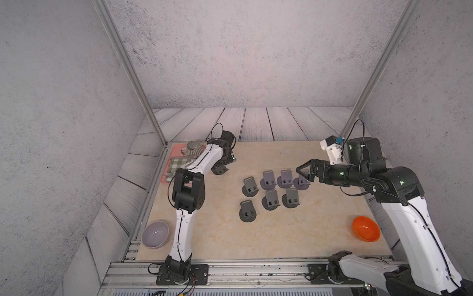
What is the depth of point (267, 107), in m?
1.086
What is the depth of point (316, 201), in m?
0.956
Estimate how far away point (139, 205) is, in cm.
99.3
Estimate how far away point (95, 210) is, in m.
0.690
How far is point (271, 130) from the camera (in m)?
1.204
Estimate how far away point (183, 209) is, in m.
0.614
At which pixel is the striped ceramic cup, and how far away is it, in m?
(192, 148), 1.180 m
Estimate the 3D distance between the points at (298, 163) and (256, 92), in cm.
48.3
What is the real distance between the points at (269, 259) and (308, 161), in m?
0.508
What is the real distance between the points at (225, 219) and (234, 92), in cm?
66.4
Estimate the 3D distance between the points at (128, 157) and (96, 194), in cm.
23.4
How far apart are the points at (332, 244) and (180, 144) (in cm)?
103.1
